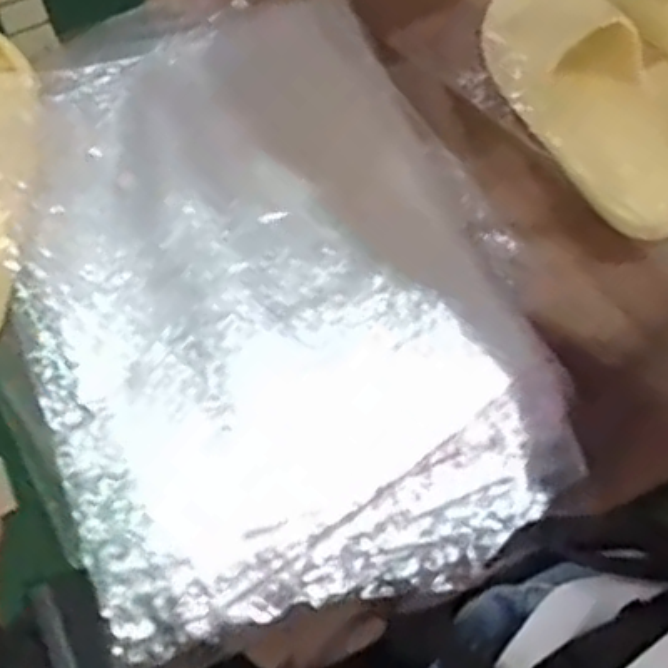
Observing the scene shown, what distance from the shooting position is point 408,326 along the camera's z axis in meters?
0.729

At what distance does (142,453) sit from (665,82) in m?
0.465

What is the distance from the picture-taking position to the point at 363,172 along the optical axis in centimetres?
76.3

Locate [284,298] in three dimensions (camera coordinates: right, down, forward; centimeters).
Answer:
(-3.6, -2.6, 72.0)

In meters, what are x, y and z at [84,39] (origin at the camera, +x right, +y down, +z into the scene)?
(-0.202, -0.238, 0.771)

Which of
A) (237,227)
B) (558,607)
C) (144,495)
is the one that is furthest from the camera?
(237,227)

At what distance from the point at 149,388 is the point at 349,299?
0.159m

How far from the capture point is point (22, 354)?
0.663m

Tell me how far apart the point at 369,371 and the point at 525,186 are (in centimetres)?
19.3

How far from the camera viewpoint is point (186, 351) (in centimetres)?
69.1

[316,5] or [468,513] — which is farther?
[316,5]

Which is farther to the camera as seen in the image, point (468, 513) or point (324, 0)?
point (324, 0)

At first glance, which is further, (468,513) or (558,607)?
(468,513)

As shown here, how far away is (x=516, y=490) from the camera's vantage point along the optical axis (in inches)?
28.55

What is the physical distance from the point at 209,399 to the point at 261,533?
93 mm

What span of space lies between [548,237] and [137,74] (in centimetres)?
33.6

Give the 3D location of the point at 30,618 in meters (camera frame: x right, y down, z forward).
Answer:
(-0.127, 0.118, 0.424)

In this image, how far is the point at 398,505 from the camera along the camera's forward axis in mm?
705

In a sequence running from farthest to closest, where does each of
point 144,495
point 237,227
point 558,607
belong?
point 237,227, point 144,495, point 558,607

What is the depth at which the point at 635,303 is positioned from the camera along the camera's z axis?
76.1 cm

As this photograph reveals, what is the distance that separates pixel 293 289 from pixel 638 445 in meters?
0.274

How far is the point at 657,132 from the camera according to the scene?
763mm

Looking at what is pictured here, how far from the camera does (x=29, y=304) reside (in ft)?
2.182
